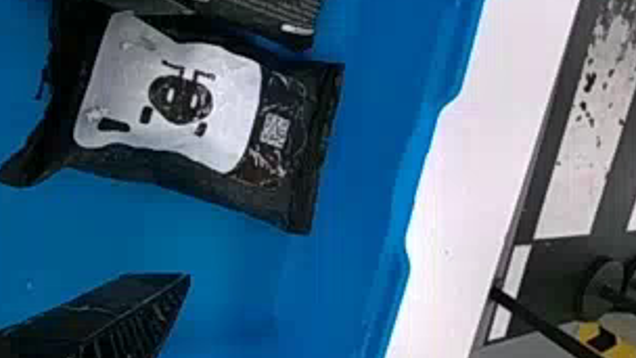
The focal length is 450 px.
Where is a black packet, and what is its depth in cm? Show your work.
Location: (183, 114)
Opposite edges: (51, 92), (324, 146)
Apparent size = sqrt((324 - 51)^2 + (146 - 92)^2) = 278 px
Physical size ≈ 12.1 cm
Depth = focal length * physical size / apparent size = 450 * 12.1 / 278 = 19.6 cm
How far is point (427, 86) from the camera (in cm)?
21.1
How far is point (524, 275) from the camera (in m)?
1.80
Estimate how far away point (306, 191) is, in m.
0.24
